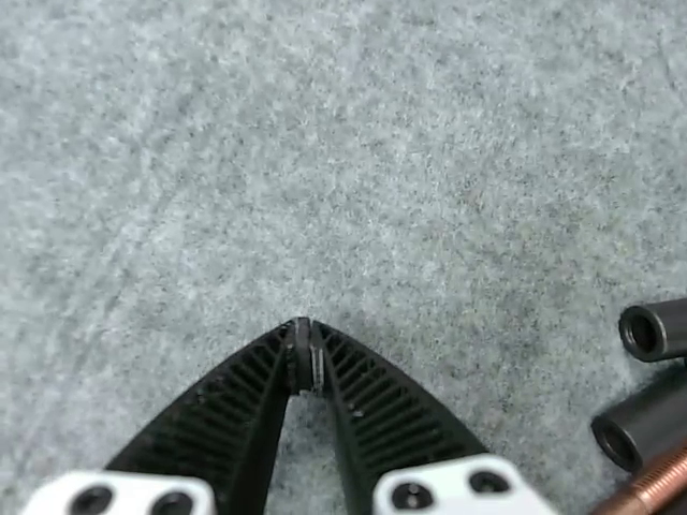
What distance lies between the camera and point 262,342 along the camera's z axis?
0.12 meters

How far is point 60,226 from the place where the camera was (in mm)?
135

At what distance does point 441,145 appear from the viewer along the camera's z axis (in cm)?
15.3

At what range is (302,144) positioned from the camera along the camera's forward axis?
14.7 cm

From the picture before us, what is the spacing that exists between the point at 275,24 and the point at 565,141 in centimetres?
9.9

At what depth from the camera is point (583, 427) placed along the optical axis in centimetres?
14.5

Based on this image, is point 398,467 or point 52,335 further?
point 52,335

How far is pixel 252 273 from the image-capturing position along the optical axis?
0.460ft

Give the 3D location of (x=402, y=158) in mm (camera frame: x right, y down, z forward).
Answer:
(22, -29, 151)

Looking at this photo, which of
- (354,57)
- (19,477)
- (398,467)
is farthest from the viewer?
(354,57)

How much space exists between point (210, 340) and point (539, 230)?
106 mm

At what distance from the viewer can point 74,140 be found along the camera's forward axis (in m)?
0.14

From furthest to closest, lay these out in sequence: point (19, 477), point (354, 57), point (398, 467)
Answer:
1. point (354, 57)
2. point (19, 477)
3. point (398, 467)

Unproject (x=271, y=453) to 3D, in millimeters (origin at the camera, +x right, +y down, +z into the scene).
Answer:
(-12, 41, 101)

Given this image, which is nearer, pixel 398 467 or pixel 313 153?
pixel 398 467

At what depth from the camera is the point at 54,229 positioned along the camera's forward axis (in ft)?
0.44

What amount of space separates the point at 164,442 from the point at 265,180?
0.263ft

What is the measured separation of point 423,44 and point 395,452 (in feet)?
0.41

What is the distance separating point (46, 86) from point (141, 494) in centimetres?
11.9

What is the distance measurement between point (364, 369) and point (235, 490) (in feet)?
0.13

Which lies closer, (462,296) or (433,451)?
(433,451)

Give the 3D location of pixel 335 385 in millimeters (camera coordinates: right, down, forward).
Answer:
(1, 28, 102)

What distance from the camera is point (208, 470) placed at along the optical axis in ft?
0.27
